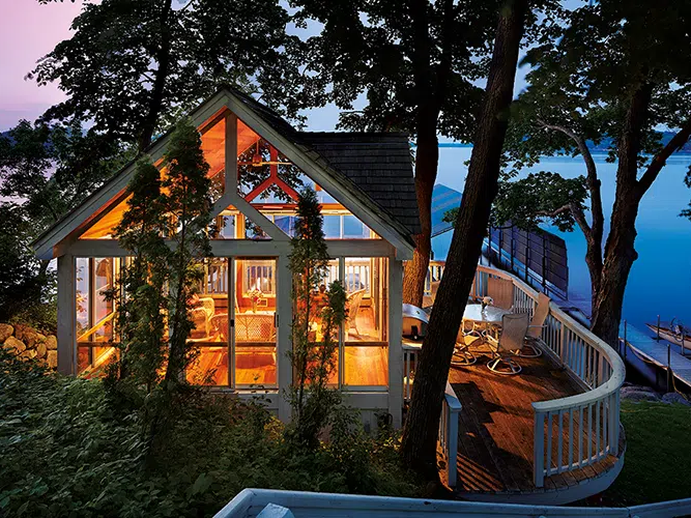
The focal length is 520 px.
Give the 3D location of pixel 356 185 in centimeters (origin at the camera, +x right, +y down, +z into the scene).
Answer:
(18, -111, 798)

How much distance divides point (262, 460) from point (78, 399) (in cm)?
217

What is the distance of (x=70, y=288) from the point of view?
25.3 feet

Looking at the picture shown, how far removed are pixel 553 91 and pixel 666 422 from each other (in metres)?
7.83

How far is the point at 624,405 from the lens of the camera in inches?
536

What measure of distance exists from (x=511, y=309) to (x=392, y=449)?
21.6 ft

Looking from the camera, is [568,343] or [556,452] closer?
[556,452]

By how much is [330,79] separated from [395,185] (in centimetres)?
876

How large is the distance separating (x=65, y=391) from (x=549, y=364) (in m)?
8.54

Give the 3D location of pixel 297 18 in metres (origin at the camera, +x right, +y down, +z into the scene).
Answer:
(-1.41, -7.17, 15.58)

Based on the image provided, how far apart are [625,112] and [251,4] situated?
446 inches

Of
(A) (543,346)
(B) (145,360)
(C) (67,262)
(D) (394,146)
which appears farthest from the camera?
(A) (543,346)

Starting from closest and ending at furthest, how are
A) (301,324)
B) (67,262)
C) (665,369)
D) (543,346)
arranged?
(301,324), (67,262), (543,346), (665,369)

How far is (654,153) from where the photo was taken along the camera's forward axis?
1415cm

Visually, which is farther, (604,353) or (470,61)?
(470,61)

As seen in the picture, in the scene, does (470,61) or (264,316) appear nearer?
(264,316)

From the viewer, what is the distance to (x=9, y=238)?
11645 mm

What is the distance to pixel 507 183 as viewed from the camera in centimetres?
1575

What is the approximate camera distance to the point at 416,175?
46.2 ft

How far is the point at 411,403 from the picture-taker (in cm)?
645

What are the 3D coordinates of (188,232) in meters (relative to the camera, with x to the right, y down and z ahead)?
(-1.39, -0.23, 4.65)

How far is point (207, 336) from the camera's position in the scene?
8.32 metres

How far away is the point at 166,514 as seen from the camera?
10.9 ft
